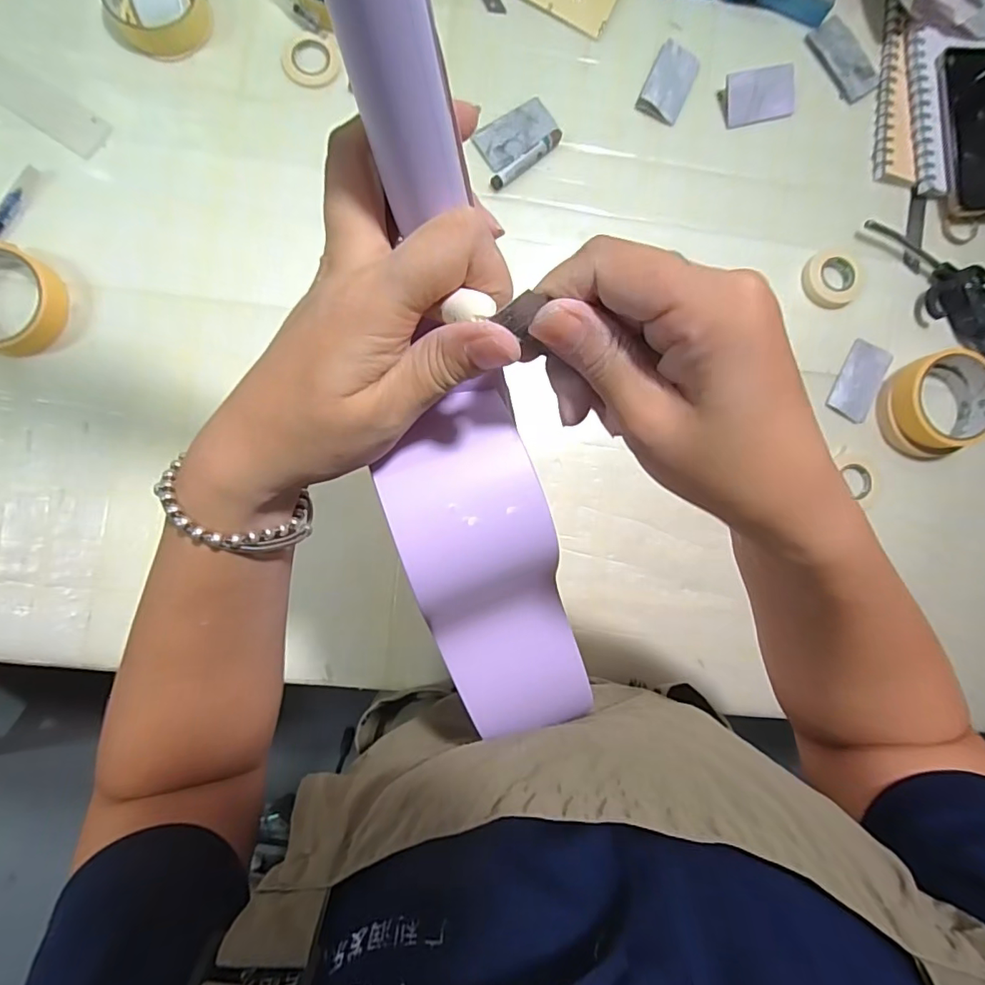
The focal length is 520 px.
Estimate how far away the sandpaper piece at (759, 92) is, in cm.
49.2
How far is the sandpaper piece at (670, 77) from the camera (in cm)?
49.1
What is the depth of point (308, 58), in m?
0.47
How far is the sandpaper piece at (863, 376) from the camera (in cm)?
49.8
